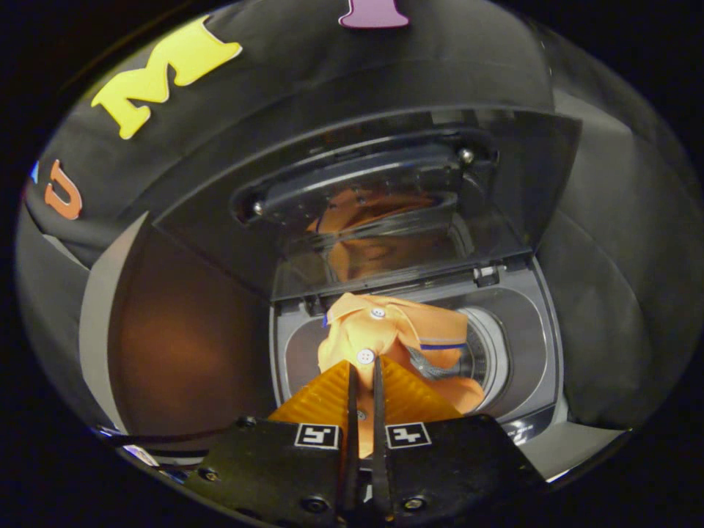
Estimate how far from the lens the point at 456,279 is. Estimated at 264 mm.
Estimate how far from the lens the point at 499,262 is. Estimated at 245 mm.
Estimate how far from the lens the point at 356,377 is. Estimated at 117 mm.
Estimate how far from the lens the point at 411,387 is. Estimated at 98 mm.
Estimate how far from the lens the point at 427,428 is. Estimated at 57 mm.
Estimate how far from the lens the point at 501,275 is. Estimated at 240 mm.
